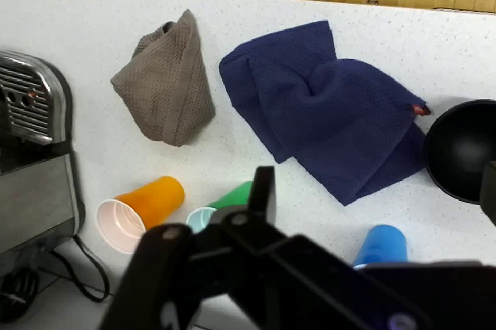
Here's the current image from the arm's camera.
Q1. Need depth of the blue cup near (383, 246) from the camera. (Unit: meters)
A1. Estimated at 0.501m.

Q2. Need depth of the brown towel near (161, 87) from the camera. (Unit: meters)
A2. Estimated at 0.552m.

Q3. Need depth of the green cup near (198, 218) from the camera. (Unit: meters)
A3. Estimated at 0.531m.

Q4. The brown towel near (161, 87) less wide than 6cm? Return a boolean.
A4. false

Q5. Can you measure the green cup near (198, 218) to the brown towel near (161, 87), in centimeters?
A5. The distance is about 19.5cm.

